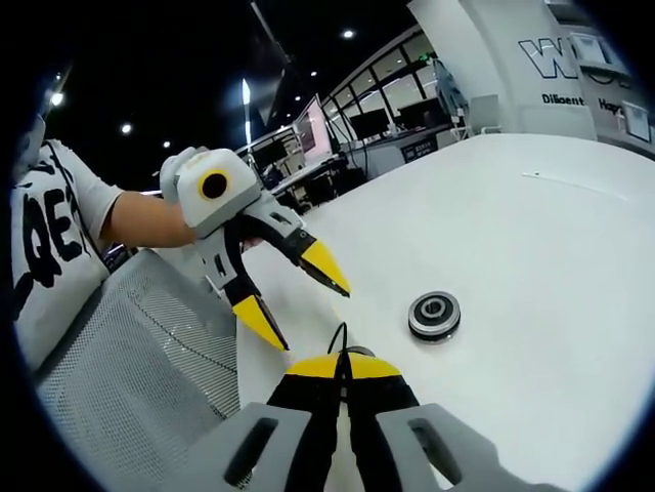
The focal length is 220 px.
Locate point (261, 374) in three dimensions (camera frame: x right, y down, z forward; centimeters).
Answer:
(-7.6, 12.4, 18.5)

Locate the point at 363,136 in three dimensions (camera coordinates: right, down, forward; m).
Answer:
(0.313, -1.347, 2.272)

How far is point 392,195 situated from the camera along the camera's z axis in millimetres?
478

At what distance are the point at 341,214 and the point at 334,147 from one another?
329mm

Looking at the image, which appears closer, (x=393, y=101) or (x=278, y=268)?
(x=278, y=268)

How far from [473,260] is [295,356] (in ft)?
0.679

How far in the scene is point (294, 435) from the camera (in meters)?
0.043

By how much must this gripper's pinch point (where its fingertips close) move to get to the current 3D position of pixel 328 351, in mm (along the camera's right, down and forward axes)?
(-12, 28, 57)

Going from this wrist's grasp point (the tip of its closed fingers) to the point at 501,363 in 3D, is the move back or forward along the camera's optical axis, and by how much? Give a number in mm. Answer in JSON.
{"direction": "back", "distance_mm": 25}

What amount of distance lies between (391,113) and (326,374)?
4.171 metres

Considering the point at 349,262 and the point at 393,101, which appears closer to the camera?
the point at 349,262

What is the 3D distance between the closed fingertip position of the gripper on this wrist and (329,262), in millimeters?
68

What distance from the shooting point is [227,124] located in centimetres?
325.5

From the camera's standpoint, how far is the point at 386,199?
469 mm

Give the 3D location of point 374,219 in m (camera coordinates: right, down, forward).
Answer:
(0.069, -0.060, 0.397)

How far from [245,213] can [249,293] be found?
0.080 metres

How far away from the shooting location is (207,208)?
0.519 ft

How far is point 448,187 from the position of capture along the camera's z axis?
387mm

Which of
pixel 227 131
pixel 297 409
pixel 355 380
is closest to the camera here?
pixel 297 409

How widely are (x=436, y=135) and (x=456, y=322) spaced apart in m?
2.302

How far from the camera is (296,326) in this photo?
0.233 m

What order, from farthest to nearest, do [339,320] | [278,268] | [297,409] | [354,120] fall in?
[354,120] > [278,268] > [339,320] > [297,409]

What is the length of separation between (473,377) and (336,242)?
0.306m

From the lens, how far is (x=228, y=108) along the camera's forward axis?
9.270 feet

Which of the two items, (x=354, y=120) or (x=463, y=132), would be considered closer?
(x=463, y=132)

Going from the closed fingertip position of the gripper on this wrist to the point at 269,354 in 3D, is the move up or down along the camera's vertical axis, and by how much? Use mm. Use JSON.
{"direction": "down", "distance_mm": 48}

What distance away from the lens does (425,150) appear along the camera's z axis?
6.233 feet
